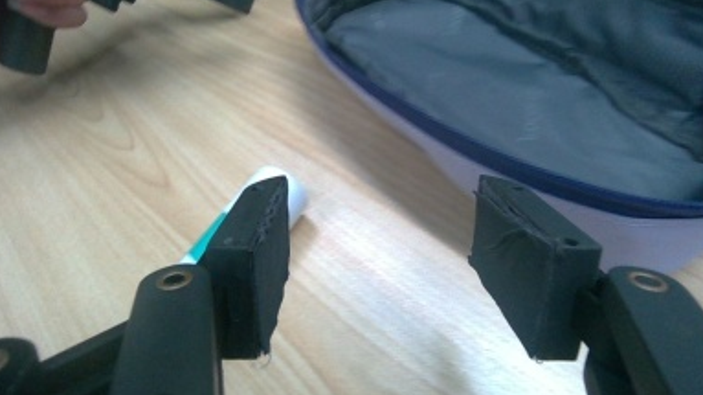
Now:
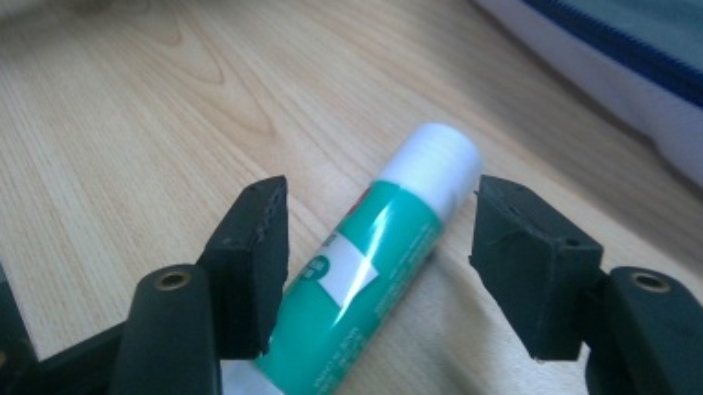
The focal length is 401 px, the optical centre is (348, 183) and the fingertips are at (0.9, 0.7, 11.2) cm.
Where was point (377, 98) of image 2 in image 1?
[250, 148]
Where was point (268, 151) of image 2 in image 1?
[163, 199]
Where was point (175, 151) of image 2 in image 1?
[90, 206]
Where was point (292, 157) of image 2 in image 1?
[181, 201]
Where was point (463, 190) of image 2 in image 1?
[292, 213]
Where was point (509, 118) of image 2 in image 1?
[348, 154]
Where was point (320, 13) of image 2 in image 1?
[215, 85]
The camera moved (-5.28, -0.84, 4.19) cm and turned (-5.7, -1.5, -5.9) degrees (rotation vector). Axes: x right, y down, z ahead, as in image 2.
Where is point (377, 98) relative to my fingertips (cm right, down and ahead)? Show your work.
Match in image 1: (250, 148)
Lens distortion: small
Corrected for the turn = (250, 148) rotated by (5.7, 1.5, 5.9) degrees = (266, 98)
Disparity in x = 266 - 377 = -111 px
Pixels from centre = 266 - 348 = -82 px
Depth = (focal length * move right - pixels from centre * move ahead) / disparity = (401 * (-5.28) - (-82) * 4.19) / (-111) = (-2117.28 - (-343.58)) / (-111) = -1773.7 / (-111) = 16.0 cm
Right of the camera = (x - centre x) * depth / focal length = (377 - 348) * 16.0 / 401 = 1.2 cm
Down from the camera = (y - centre y) * depth / focal length = (98 - 183) * 16.0 / 401 = -3.4 cm
From the fingertips = (right, down, depth) - fingertips = (1.2, -3.4, 16.0) - (0.9, 0.7, 11.2) = (0.3, -4.1, 4.8) cm
Between the fingers? no
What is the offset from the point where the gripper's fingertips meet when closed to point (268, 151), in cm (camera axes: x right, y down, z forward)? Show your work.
Match in image 1: (163, 199)
Lens distortion: small
Corrected for the turn = (163, 199) rotated by (5.7, 1.5, 5.9) degrees = (176, 141)
Disparity in x = 176 - 268 = -92 px
Pixels from centre = 176 - 348 = -172 px
Depth = (focal length * move right - pixels from centre * move ahead) / disparity = (401 * (-5.28) - (-172) * 4.19) / (-92) = (-2117.28 - (-720.68)) / (-92) = -1396.6 / (-92) = 15.2 cm
Right of the camera = (x - centre x) * depth / focal length = (268 - 348) * 15.2 / 401 = -3.0 cm
Down from the camera = (y - centre y) * depth / focal length = (151 - 183) * 15.2 / 401 = -1.2 cm
From the fingertips = (right, down, depth) - fingertips = (-3.0, -1.2, 15.2) - (0.9, 0.7, 11.2) = (-3.9, -1.9, 4.0) cm
Between the fingers? no
